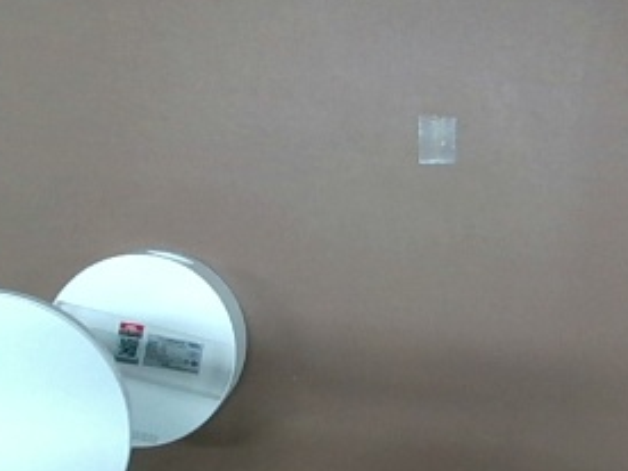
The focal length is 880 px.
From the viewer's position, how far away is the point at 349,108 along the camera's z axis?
56.0 centimetres

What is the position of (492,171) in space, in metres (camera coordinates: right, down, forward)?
(0.114, -0.041, 0.554)

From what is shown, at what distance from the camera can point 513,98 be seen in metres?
0.550

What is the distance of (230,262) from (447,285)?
0.138m

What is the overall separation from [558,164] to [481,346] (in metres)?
0.127

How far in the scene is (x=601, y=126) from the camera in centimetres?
54.6

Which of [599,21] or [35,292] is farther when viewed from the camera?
[35,292]

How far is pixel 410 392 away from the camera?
22.28 inches

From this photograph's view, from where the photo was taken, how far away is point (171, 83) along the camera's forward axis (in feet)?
1.865

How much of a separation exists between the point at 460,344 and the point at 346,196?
0.119 meters

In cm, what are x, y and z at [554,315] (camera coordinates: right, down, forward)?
(15.5, 5.1, 55.5)

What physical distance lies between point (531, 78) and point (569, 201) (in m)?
0.082

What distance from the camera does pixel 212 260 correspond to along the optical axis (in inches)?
22.56

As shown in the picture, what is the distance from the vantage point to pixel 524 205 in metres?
0.553

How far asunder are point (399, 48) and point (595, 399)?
0.845ft

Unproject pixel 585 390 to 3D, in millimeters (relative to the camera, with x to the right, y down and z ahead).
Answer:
(176, 100, 556)

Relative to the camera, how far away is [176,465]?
1.910ft

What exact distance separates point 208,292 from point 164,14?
7.00 inches

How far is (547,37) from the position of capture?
54.6cm
